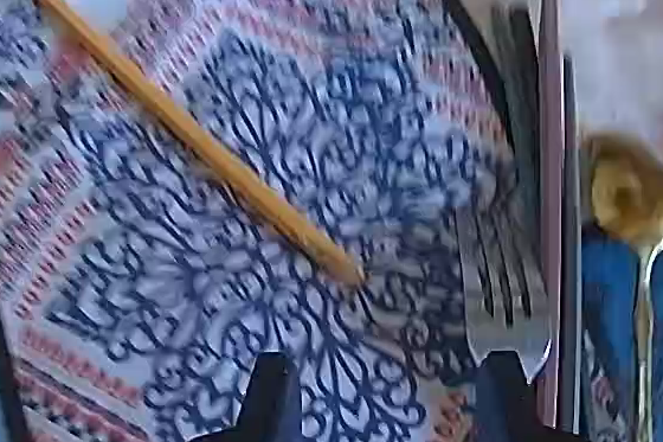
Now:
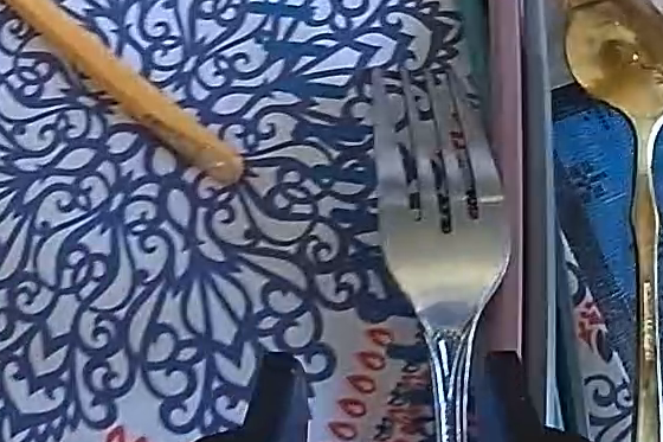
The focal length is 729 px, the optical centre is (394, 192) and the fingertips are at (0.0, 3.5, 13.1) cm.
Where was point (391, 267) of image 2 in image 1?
[470, 350]
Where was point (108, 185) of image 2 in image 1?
[261, 282]
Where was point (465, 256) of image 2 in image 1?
[522, 343]
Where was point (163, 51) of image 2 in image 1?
[300, 183]
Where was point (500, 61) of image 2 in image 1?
[546, 202]
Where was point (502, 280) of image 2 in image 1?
[546, 361]
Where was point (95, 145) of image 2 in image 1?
[250, 251]
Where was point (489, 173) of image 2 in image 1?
[537, 284]
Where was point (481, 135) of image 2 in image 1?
[531, 258]
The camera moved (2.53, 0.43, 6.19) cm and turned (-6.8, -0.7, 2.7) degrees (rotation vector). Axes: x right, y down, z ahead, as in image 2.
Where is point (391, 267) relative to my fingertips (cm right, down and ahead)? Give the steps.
Match in image 1: (470, 350)
Lens distortion: small
Without the rotation = (470, 350) rotated by (6.8, 0.7, -2.7) degrees = (483, 258)
Disparity in x = 483 - 391 = 92 px
Pixels from centre = 483 - 394 = 89 px
Depth = (focal length × move right - pixels from centre × move ahead) / disparity = (729 × 2.53 - 89 × 6.19) / 92 = (1844.37 - 550.91) / 92 = 1293.46 / 92 = 14.1 cm
Right of the camera = (x - centre x) × depth / focal length = (391 - 394) × 14.1 / 729 = -0.1 cm
Down from the camera = (y - centre y) × depth / focal length = (267 - 192) × 14.1 / 729 = 1.5 cm
Offset = (right, down, depth) - fingertips = (-0.1, 1.5, 14.1) - (0.0, 3.5, 13.1) = (-0.1, -2.0, 1.0) cm
Would the fingertips close on that exact spot? maybe
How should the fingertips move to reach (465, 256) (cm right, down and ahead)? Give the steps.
Match in image 1: (522, 343)
Lens distortion: small
Without the rotation = (522, 343) rotated by (6.8, 0.7, -2.7) degrees = (534, 249)
Disparity in x = 534 - 465 = 69 px
Pixels from centre = 534 - 394 = 140 px
Depth = (focal length × move right - pixels from centre × move ahead) / disparity = (729 × 2.53 - 140 × 6.19) / 69 = (1844.37 - 866.6) / 69 = 977.77 / 69 = 14.2 cm
Right of the camera = (x - centre x) × depth / focal length = (465 - 394) × 14.2 / 729 = 1.4 cm
Down from the camera = (y - centre y) × depth / focal length = (256 - 192) × 14.2 / 729 = 1.2 cm
Offset = (right, down, depth) - fingertips = (1.4, 1.2, 14.2) - (0.0, 3.5, 13.1) = (1.4, -2.3, 1.1) cm
Would the fingertips close on that exact spot? no
